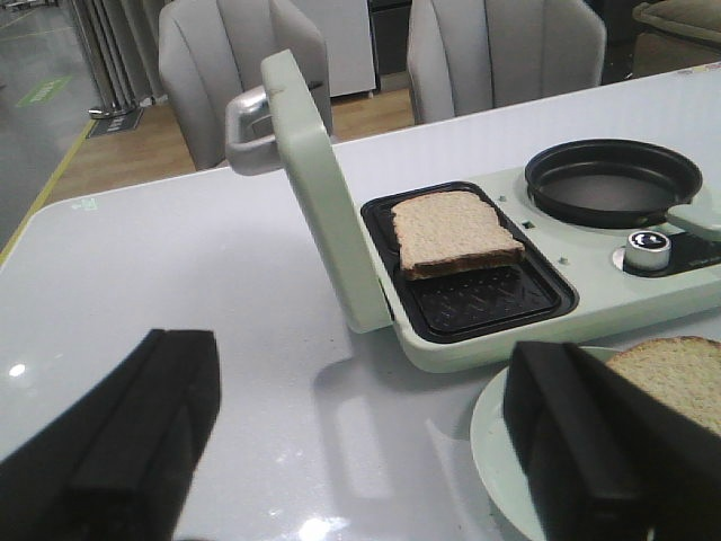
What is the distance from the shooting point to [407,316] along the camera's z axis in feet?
1.481

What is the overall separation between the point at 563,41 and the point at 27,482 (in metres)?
1.457

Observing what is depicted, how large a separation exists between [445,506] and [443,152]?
57.1cm

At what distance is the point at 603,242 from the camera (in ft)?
1.636

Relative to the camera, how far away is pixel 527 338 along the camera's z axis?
1.397 feet

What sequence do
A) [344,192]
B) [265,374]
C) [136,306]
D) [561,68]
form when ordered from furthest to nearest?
1. [561,68]
2. [136,306]
3. [265,374]
4. [344,192]

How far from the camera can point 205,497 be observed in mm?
403

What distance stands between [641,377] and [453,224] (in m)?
0.202

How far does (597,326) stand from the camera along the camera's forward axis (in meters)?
0.438

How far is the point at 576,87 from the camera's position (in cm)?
134.9

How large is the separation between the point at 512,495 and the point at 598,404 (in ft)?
1.044

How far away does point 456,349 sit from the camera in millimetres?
414

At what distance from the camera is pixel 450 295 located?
1.540 feet

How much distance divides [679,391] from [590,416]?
14.72 inches

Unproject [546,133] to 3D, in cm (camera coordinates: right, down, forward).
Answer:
(28.6, -17.3, 85.6)

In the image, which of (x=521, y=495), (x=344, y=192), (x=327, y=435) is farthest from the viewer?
(x=327, y=435)

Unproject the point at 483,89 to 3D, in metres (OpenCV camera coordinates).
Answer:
(0.313, -0.399, 1.418)

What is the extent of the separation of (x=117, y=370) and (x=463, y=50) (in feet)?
4.586

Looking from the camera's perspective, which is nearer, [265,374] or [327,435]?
[327,435]

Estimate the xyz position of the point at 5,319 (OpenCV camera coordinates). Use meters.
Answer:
(-0.400, 0.083, 0.625)

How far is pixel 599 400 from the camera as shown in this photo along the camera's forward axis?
0.288 feet

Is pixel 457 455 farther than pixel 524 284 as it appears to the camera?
No

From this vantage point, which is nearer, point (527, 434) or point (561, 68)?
point (527, 434)
